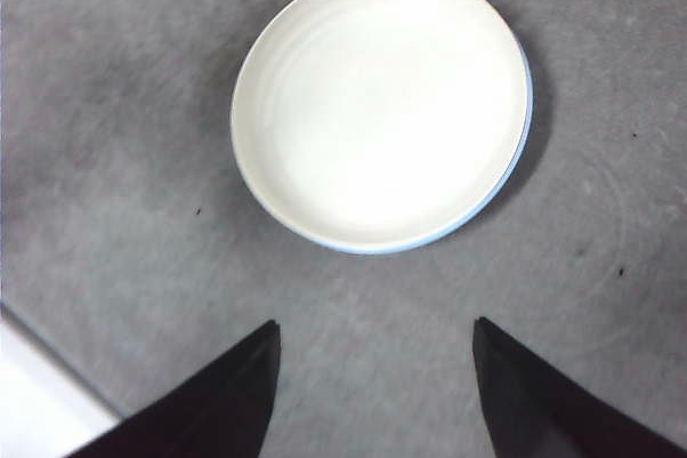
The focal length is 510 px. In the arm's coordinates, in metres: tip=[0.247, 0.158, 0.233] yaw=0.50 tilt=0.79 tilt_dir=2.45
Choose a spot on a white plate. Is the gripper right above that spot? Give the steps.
White plate: pixel (381, 105)
Spot straight below the gripper: (493, 376)
Gap right in the picture ~ -0.063 m
Gap up in the picture ~ 0.186 m
Picture right, in the arm's axes = (cos(yaw), sin(yaw)) = (cos(0.50), sin(0.50)) = (0.878, 0.479)
Picture up, in the arm's axes = (-sin(yaw), cos(yaw)) = (-0.479, 0.878)
Move = gap right * picture right + gap up * picture up = -0.063 * (0.878, 0.479) + 0.186 * (-0.479, 0.878) = (-0.144, 0.133) m
Target = tip + move = (0.247, 0.158) + (-0.144, 0.133) = (0.103, 0.291) m
Distance to move = sqrt((-0.144)**2 + 0.133**2) = 0.196 m
Lined up (within 0.02 m)? 0.196 >= 0.02, so no
